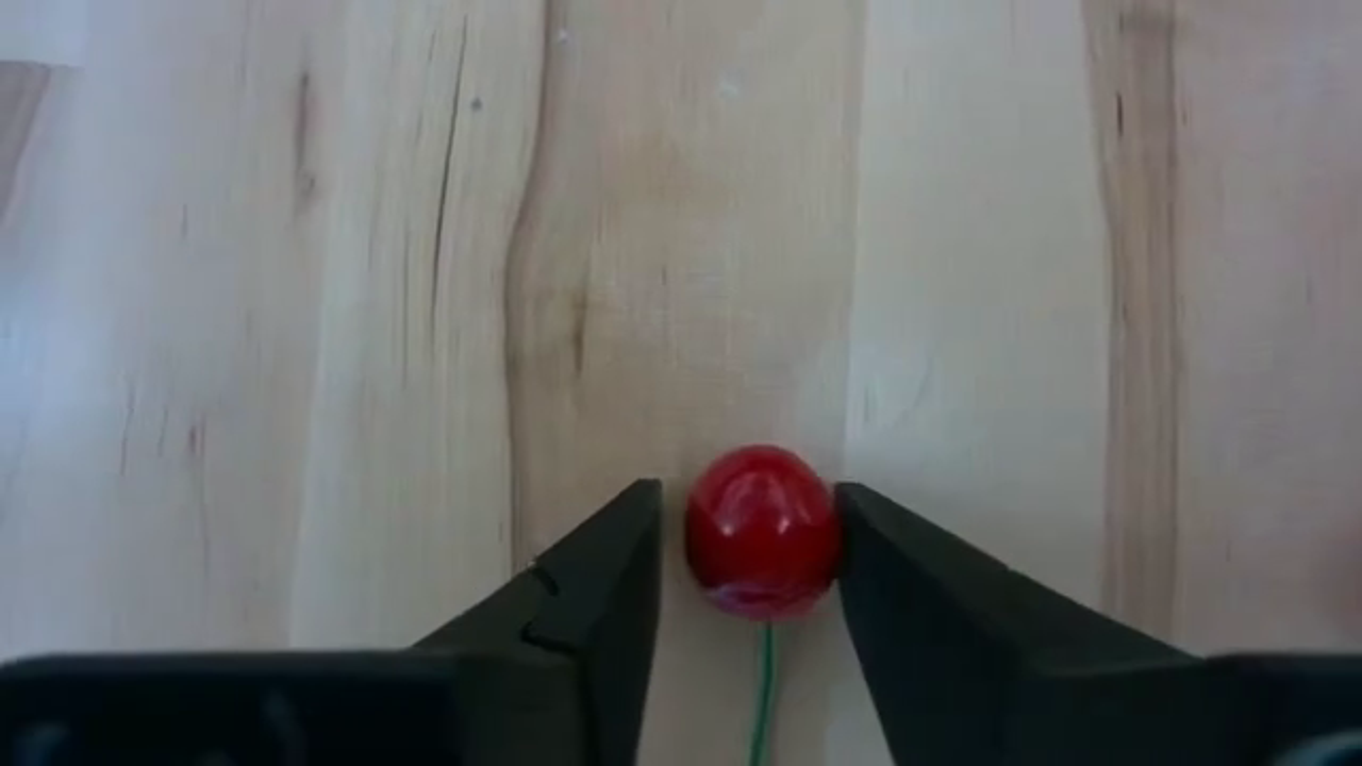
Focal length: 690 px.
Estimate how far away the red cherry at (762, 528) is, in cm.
9.9
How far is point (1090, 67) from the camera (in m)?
0.114
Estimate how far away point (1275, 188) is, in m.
0.112
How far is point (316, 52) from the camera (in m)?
0.117
